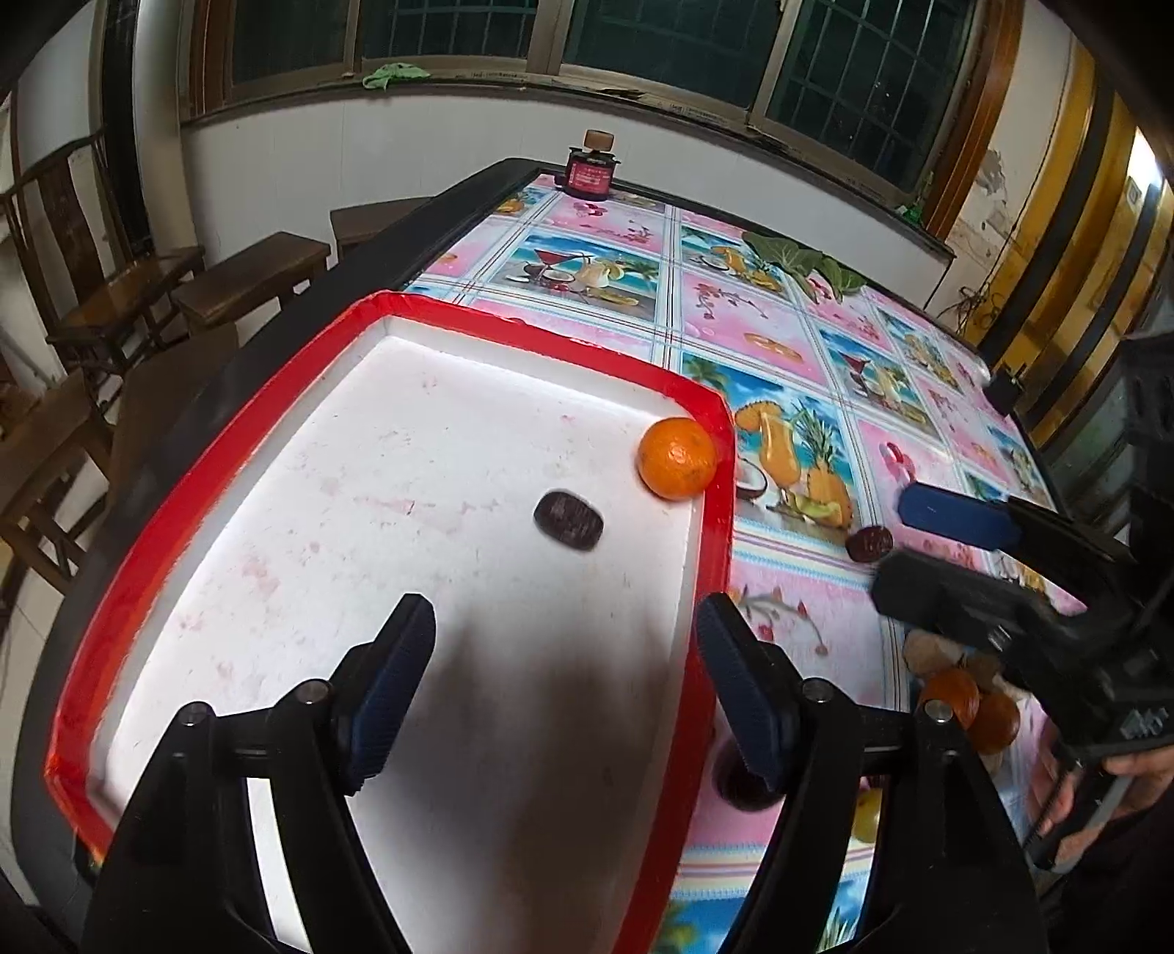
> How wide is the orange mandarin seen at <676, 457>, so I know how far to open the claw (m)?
roughly 0.036 metres
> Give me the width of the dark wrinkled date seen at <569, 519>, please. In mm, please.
Maybe 19 millimetres.
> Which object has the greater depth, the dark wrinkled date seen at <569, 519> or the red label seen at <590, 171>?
My answer is the red label.
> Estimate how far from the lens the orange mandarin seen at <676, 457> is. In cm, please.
18.5 centimetres, roughly.
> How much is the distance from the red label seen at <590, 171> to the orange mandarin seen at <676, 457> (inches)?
roughly 17.3 inches
